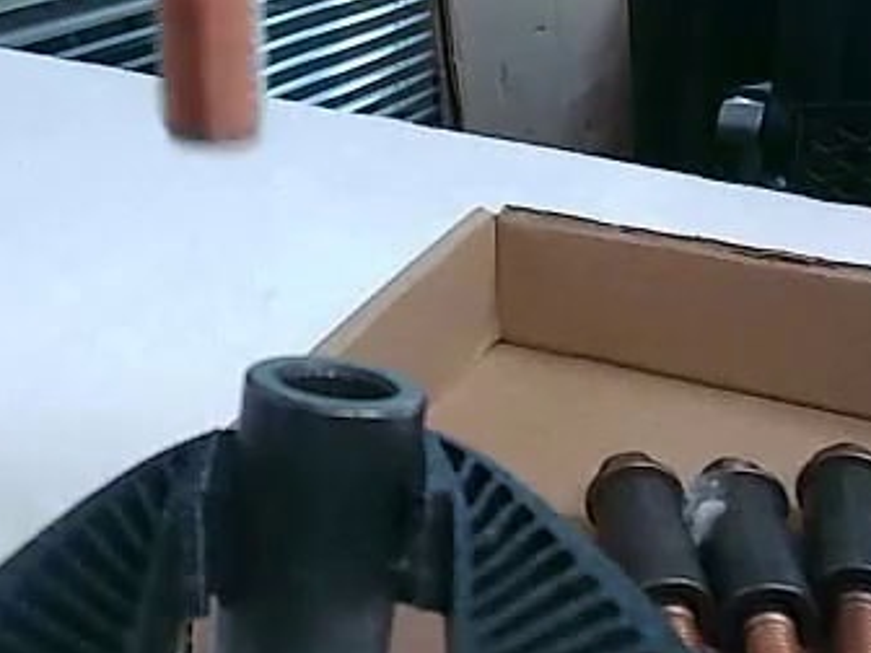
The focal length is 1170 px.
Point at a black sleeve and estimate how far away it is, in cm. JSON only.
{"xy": [309, 571], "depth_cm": 11.8}
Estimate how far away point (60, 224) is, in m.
0.45
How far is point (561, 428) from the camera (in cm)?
29.8
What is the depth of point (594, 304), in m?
0.31
